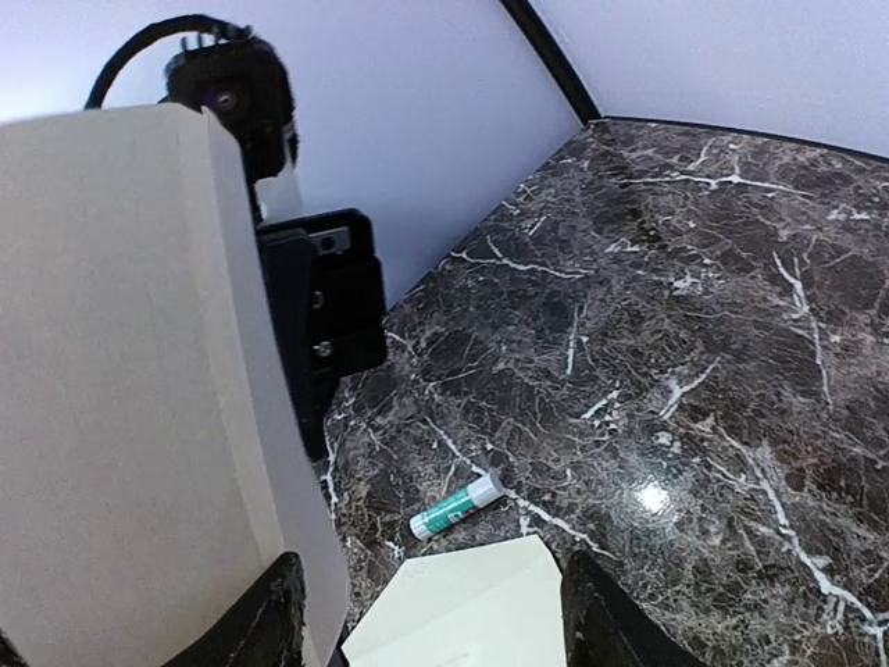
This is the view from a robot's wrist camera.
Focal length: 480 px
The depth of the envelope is 13.1 inches.
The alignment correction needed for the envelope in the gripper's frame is 1.3 inches to the right and 9.9 inches down.
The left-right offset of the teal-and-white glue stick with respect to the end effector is 1.8 inches to the right.
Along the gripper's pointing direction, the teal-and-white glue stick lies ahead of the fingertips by 9.1 inches.
